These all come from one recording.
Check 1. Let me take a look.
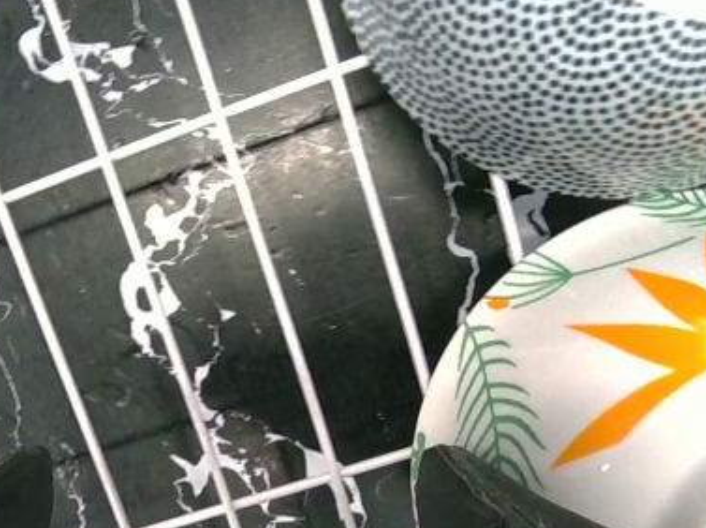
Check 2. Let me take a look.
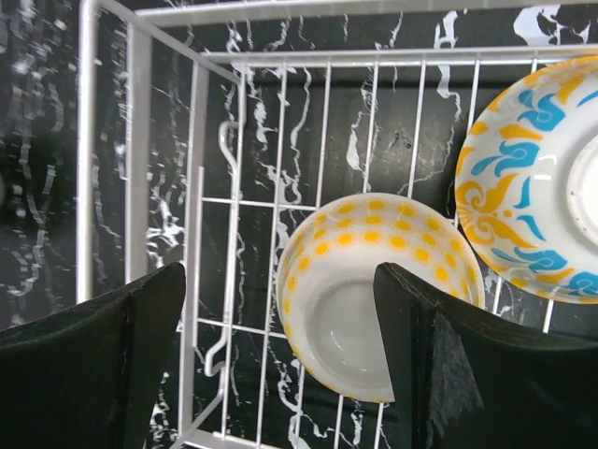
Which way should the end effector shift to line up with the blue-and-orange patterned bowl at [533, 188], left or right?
right
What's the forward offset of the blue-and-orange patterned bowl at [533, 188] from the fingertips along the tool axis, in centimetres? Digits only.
2.3
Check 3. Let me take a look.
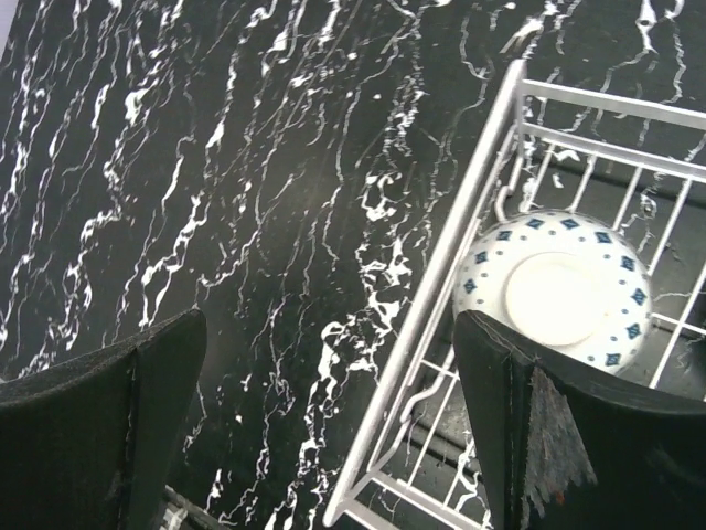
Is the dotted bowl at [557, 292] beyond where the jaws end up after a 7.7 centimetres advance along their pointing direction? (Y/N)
N
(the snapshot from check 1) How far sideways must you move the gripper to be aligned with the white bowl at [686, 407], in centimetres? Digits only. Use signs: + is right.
7.8
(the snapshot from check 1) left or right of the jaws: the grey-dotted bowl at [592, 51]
right
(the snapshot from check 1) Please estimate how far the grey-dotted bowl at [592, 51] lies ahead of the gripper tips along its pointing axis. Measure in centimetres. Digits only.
2.5
